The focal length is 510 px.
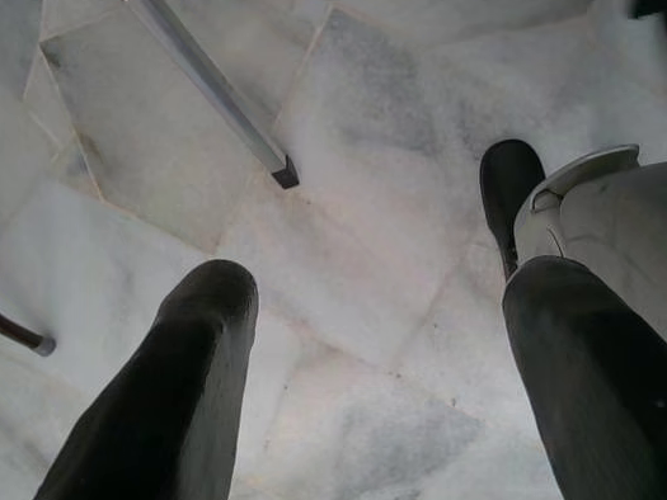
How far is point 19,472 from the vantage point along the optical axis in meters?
0.71

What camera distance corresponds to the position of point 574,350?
72 mm

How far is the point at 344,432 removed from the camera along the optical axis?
2.064 ft

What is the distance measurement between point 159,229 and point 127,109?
14.5cm

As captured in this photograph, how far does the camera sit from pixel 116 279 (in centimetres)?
64.8

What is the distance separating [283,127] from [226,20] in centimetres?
13.3

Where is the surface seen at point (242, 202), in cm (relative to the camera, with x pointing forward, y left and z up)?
(60.3, 10.7, 5.5)

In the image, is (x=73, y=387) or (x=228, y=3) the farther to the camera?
(x=73, y=387)

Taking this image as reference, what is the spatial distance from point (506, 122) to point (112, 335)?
1.783 ft

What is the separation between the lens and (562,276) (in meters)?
0.09

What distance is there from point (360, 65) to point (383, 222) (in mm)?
175

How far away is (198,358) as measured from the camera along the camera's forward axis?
0.07 metres

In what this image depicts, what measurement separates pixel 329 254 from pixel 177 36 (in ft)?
0.99

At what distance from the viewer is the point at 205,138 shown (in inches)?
23.52

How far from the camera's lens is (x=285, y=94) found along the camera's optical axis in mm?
578

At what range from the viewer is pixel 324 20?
1.836ft

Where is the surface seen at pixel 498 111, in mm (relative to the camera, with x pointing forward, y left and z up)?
(542, -177, 148)

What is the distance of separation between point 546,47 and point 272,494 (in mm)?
628

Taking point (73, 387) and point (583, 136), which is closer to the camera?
point (583, 136)

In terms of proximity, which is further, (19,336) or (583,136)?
(19,336)

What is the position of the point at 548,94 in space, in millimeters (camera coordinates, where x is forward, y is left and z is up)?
(530, -225, 162)
